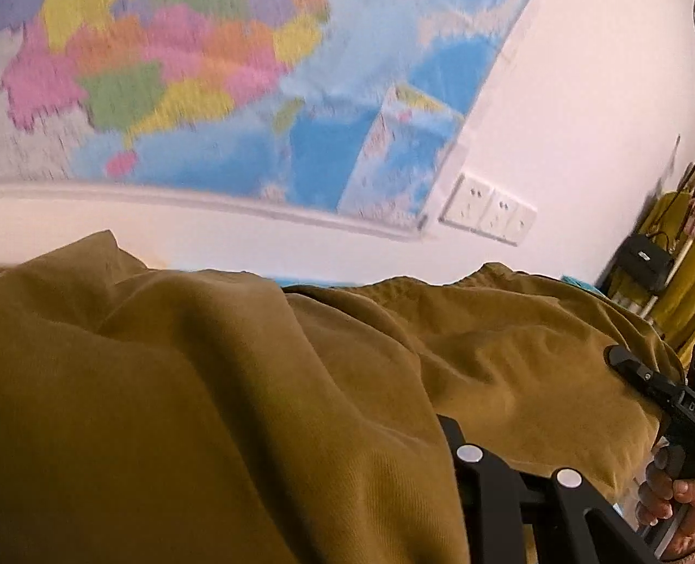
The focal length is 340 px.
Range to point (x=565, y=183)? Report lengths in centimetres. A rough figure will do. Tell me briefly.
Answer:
Measured from the camera, point (x=565, y=183) is 58 centimeters away.
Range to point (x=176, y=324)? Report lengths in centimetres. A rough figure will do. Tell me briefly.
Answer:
Measured from the camera, point (x=176, y=324) is 8 centimeters away.
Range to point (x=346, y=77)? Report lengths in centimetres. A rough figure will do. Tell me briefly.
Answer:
Measured from the camera, point (x=346, y=77) is 33 centimeters away.
